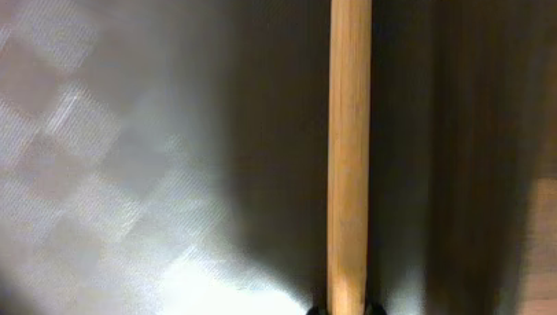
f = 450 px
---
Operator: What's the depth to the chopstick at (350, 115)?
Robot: 8.2 cm
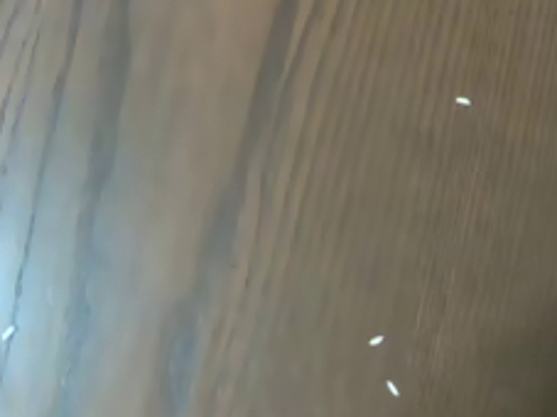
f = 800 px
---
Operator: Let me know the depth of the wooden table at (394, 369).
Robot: 33.1 cm
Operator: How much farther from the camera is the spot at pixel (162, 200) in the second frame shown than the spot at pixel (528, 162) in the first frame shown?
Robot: 24.9 cm
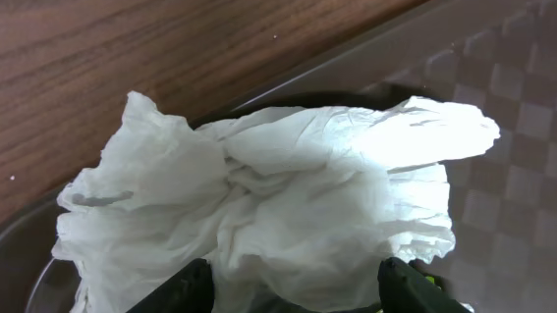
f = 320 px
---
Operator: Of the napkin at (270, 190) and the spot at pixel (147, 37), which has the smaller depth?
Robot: The napkin at (270, 190)
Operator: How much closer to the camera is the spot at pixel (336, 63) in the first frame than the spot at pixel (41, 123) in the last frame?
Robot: 4.9 cm
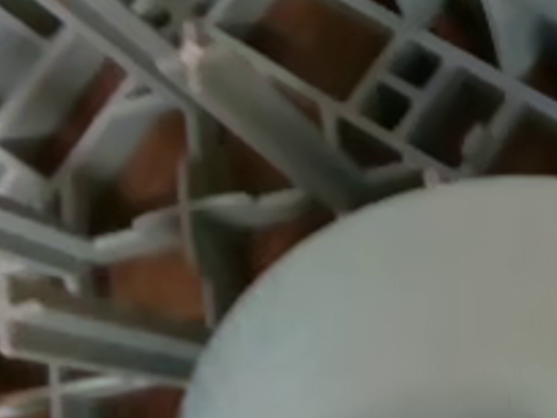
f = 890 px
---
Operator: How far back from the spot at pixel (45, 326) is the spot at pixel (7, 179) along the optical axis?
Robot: 10.3 cm
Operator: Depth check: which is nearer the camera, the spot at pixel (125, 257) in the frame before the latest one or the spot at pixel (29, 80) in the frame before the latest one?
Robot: The spot at pixel (125, 257) in the frame before the latest one
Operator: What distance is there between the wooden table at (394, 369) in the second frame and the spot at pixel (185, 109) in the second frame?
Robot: 13.7 cm
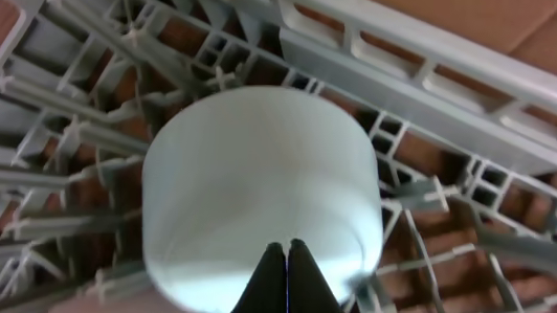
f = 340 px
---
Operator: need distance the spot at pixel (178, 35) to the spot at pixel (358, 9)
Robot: 16.5 cm
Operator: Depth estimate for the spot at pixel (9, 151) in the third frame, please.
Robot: 12.8 cm
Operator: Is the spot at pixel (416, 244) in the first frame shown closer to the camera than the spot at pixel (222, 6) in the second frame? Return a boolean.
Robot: True
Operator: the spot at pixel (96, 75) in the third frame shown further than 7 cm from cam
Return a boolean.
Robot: True
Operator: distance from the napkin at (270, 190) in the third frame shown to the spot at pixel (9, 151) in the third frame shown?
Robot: 10.6 cm
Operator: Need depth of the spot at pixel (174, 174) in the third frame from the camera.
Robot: 10.0 cm
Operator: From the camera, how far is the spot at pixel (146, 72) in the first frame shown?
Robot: 8.6 cm
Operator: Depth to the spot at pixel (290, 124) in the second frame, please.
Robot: 33.9 cm
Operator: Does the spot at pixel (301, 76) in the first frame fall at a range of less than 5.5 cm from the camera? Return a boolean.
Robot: False
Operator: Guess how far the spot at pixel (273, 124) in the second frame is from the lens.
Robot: 33.9 cm
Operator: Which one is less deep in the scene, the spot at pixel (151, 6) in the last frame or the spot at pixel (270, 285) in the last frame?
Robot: The spot at pixel (270, 285) in the last frame
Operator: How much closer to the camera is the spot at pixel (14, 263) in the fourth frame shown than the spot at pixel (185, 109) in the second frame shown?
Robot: 8.1 cm
